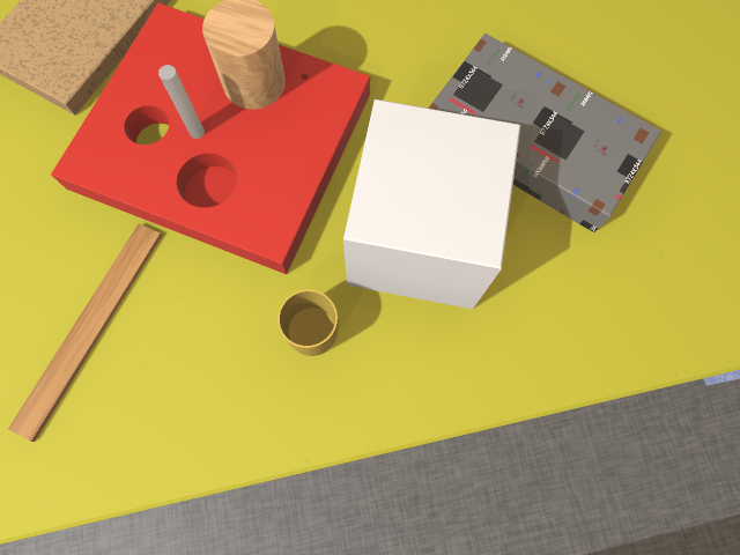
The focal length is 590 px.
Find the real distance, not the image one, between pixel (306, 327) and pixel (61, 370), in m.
0.133 m

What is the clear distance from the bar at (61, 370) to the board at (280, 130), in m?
0.004 m

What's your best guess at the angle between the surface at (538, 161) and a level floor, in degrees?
0°

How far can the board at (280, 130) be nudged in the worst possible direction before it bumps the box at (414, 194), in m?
0.021 m

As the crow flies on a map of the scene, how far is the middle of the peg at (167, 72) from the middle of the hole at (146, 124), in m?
0.030 m

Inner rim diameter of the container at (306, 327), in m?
0.028 m

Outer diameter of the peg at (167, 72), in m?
0.008 m

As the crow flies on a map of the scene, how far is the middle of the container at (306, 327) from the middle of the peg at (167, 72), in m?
0.133 m

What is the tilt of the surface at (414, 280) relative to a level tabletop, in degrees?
90°

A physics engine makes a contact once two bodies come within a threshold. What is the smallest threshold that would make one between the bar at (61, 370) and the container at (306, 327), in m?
0.090 m

